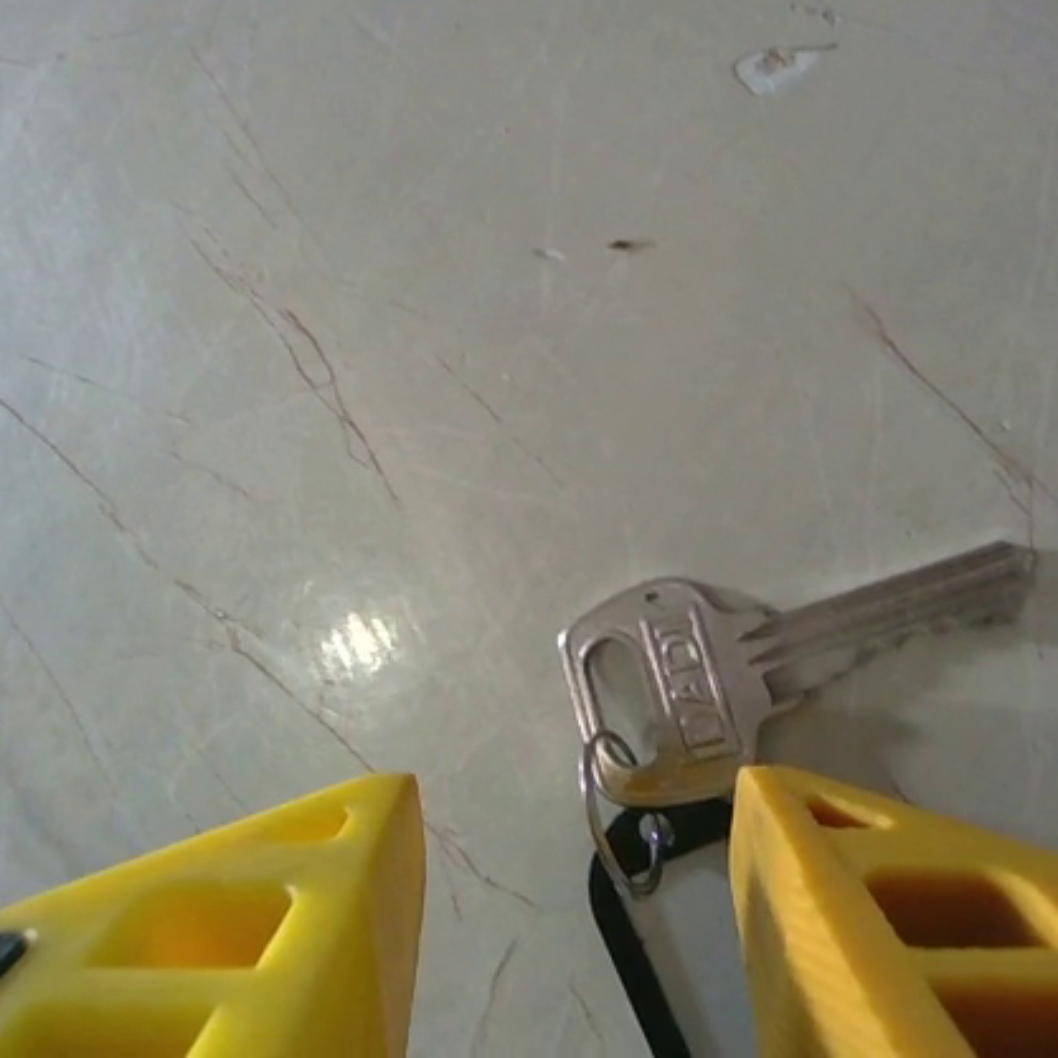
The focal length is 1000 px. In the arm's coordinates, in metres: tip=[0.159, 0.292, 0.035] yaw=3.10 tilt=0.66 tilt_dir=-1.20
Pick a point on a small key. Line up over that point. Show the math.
Small key: at (726, 663)
Where the gripper would land: (633, 783)
Gap right in the picture ~ 0.010 m
Gap up in the picture ~ 0.013 m
Picture right, in the arm's axes = (cos(yaw), sin(yaw)) = (cos(3.10), sin(3.10)) = (-0.999, 0.042)
Picture up, in the arm's axes = (-sin(yaw), cos(yaw)) = (-0.042, -0.999)
Move = gap right * picture right + gap up * picture up = 0.010 * (-0.999, 0.042) + 0.013 * (-0.042, -0.999) = (-0.011, -0.013) m
New position = tip + move = (0.159, 0.292) + (-0.011, -0.013) = (0.148, 0.279) m
Distance to move = sqrt((-0.011)**2 + (-0.013)**2) = 0.017 m
Lined up before moving (within 0.02 m)? 0.017 < 0.02, so yes
